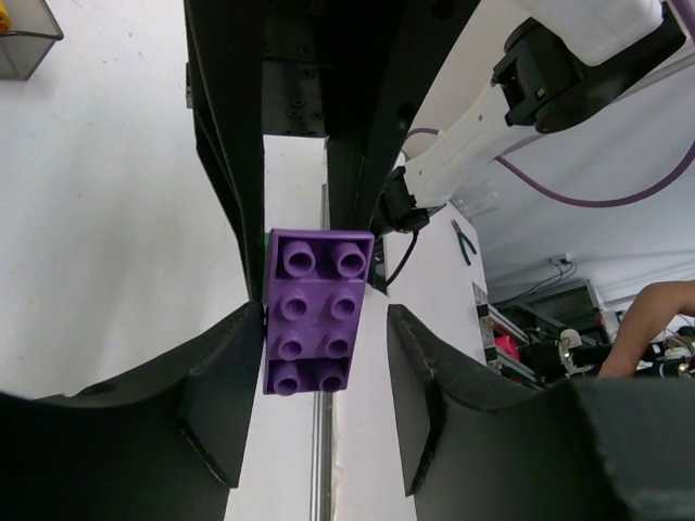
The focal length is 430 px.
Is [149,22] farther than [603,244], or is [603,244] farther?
[603,244]

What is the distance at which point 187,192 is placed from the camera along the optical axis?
1.489ft

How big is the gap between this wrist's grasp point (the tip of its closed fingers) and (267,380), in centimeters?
3.1

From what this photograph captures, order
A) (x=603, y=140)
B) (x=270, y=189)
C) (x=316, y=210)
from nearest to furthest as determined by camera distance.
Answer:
1. (x=270, y=189)
2. (x=316, y=210)
3. (x=603, y=140)

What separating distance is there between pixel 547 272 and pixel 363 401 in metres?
2.536

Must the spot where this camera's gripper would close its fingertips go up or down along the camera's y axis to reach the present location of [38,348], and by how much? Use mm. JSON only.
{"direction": "down", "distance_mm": 43}

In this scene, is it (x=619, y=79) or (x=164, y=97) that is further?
(x=164, y=97)

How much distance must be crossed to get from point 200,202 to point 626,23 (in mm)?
406

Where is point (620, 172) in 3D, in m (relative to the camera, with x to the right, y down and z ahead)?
(0.711, -0.234, 1.067)

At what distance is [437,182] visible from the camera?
54.6 cm

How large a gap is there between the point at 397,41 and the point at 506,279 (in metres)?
2.908

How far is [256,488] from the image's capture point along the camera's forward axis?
396mm

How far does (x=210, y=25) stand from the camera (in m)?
0.110

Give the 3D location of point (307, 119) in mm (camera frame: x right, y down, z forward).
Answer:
(-14, -63, 184)

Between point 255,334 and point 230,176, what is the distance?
0.057 metres

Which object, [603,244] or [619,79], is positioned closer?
[619,79]

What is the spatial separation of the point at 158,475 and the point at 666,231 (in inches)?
114.23

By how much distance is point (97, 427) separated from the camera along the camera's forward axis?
47 millimetres

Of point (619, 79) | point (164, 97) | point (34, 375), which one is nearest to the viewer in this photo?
point (34, 375)

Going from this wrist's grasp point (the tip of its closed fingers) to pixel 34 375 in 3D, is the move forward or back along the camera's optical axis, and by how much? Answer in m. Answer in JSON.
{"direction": "forward", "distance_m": 0.144}

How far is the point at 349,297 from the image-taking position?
137 mm

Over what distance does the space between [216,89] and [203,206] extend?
1.183ft

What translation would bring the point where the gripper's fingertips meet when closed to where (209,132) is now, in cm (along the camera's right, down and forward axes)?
(-4.4, -6.6, 1.0)

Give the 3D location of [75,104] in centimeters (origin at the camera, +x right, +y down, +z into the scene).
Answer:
(-24.2, -14.7, 38.7)

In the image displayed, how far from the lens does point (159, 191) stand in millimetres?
425

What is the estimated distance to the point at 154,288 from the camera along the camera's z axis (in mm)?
386

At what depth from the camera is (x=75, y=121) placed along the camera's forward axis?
1.251 ft
